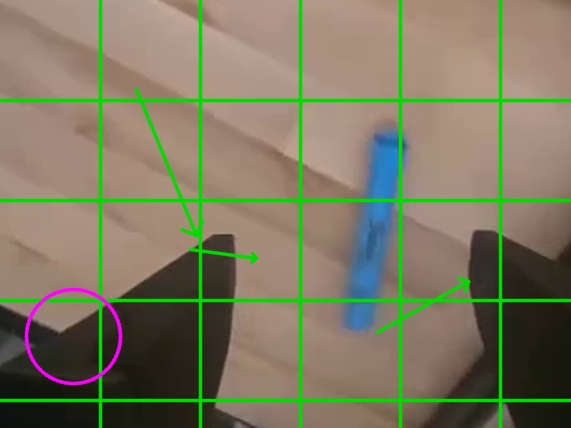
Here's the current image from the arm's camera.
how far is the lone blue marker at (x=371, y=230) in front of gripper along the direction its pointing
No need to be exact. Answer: Around 17 centimeters to go.
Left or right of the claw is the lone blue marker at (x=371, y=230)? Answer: My answer: right.
